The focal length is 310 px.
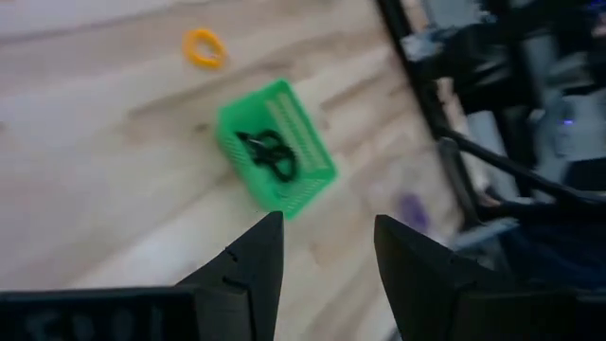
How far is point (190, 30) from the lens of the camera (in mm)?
426

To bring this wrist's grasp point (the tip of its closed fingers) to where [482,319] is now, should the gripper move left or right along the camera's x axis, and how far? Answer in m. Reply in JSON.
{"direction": "right", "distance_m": 0.021}

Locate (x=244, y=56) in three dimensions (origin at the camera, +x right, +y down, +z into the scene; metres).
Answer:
(-0.095, -0.182, 0.477)

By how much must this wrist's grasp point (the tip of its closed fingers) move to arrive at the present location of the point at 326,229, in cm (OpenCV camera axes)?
(2.2, 6.9, 37.2)

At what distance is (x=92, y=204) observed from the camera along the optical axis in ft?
1.07

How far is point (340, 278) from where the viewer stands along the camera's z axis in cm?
48.8

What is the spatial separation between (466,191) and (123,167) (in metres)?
0.71

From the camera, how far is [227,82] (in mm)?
453

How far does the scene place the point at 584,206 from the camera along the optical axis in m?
0.56

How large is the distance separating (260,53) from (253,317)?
1.606ft

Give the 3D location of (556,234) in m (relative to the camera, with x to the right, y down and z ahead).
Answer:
(0.968, 0.237, 1.172)

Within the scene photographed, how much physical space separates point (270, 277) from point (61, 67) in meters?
0.38

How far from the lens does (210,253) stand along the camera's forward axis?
1.321 feet

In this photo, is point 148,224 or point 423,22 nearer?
point 148,224

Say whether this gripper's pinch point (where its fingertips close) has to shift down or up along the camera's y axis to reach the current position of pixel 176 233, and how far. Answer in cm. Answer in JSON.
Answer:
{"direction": "down", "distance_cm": 5.6}

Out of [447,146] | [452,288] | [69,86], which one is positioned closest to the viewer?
[452,288]

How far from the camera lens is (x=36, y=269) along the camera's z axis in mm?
289

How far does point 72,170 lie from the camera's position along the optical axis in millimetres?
318

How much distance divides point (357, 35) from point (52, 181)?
0.55 metres

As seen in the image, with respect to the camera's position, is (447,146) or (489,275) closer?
(489,275)

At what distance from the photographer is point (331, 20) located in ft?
1.86

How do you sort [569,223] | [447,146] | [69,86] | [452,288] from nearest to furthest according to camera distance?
[452,288]
[69,86]
[569,223]
[447,146]

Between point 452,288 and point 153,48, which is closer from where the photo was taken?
point 452,288

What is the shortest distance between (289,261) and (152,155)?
0.747 feet

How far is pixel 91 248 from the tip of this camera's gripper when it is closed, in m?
0.32

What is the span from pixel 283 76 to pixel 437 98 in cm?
40.9

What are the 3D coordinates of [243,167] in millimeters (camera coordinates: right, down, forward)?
(-78, -8, 385)
